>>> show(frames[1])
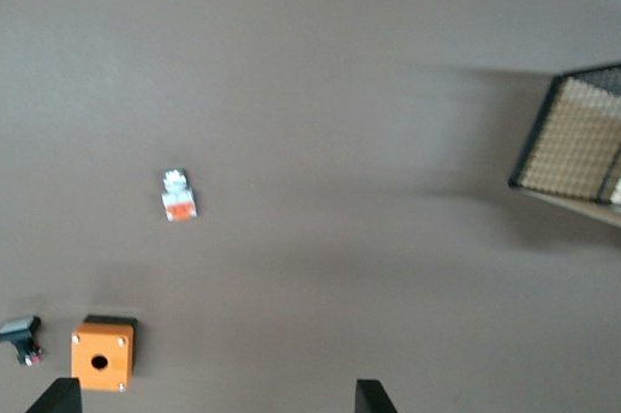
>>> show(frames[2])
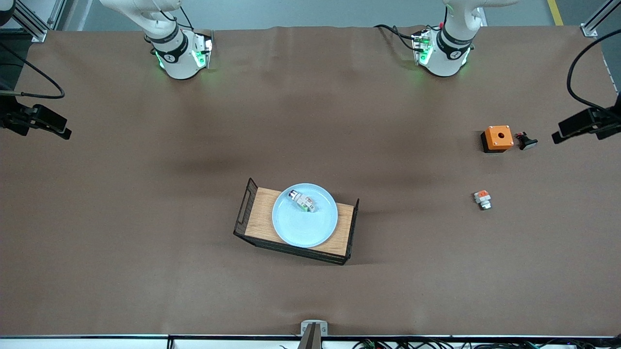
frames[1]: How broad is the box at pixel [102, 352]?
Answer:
The box at pixel [102, 352]: about 79 mm.
